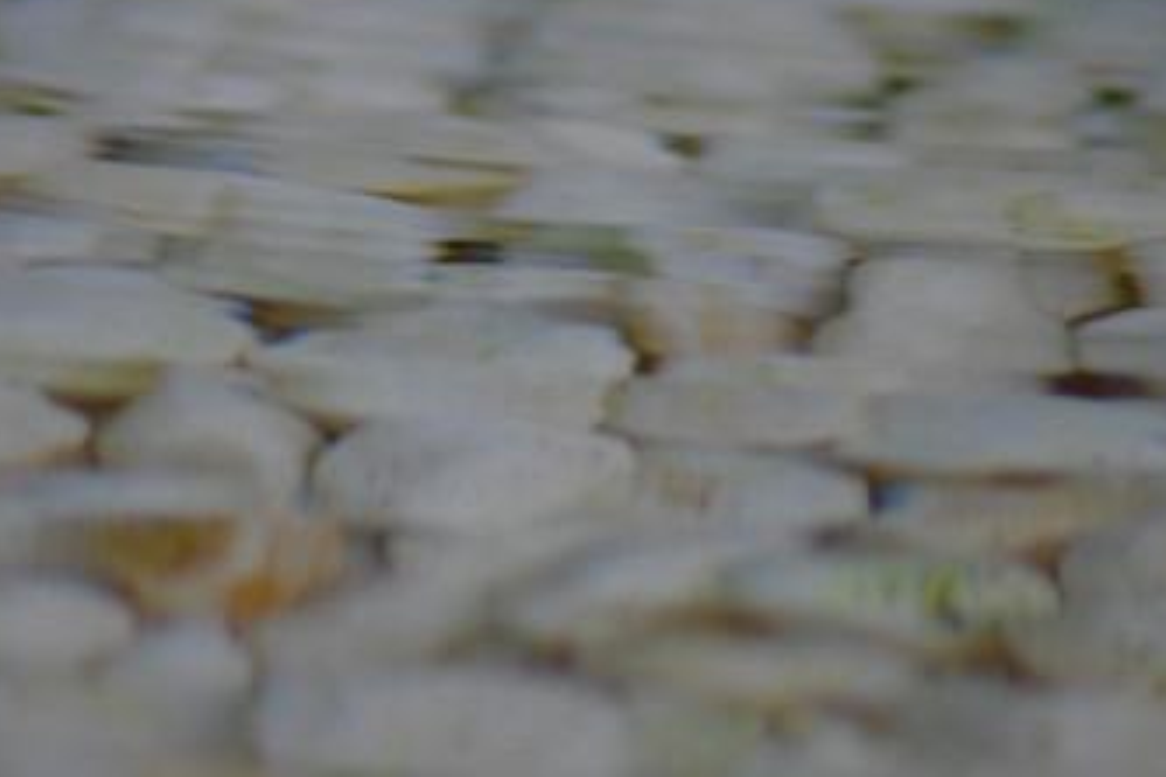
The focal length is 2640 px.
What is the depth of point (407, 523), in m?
0.305
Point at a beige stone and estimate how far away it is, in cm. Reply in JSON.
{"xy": [71, 327], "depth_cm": 33.5}
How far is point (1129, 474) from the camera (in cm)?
31.8
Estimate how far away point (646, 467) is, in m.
0.318
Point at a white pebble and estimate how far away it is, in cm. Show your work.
Location: (449, 365)
Endpoints: (257, 365), (632, 365)
Size in the image = 632 − 257 = 375 px
Real size ≈ 4.8 cm
Depth = focal length × real size ÷ size in the image = 2640 × 4.8 ÷ 375 = 33.8 cm
